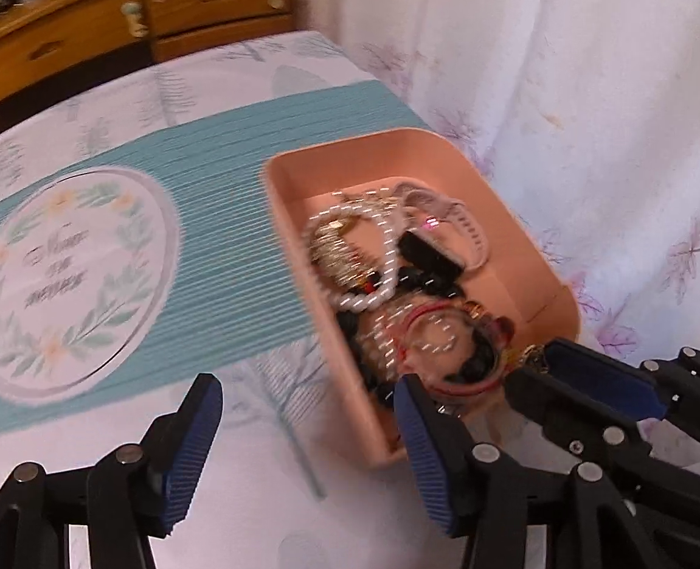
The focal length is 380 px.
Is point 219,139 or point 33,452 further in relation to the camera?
point 219,139

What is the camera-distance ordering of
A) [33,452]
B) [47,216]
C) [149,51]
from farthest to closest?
1. [149,51]
2. [47,216]
3. [33,452]

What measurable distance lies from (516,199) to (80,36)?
0.907 m

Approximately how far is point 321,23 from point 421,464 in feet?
2.720

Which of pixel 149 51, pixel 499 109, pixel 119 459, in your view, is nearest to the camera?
pixel 119 459

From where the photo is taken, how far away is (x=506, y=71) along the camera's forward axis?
0.354m

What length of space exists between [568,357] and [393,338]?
89 mm

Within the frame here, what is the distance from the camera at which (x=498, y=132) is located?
38.3 centimetres

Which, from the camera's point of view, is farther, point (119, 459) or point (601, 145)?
point (601, 145)

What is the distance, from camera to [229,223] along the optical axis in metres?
0.245

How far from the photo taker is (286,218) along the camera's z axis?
0.196m

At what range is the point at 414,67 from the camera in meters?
0.464

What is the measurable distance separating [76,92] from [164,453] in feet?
3.158

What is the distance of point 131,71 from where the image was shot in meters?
0.671

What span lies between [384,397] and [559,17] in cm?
34.3

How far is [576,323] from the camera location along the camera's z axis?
0.176m

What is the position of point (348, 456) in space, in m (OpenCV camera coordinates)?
(0.001, 0.089, 0.179)

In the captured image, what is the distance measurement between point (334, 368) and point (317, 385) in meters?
0.014

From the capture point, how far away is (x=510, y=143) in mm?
361

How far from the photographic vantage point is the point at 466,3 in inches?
13.40

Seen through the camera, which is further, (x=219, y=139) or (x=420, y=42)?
(x=420, y=42)

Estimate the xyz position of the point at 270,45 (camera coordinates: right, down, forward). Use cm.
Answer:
(-9.2, -29.8, 39.1)

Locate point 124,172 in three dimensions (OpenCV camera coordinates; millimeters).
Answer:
(-187, -95, 264)
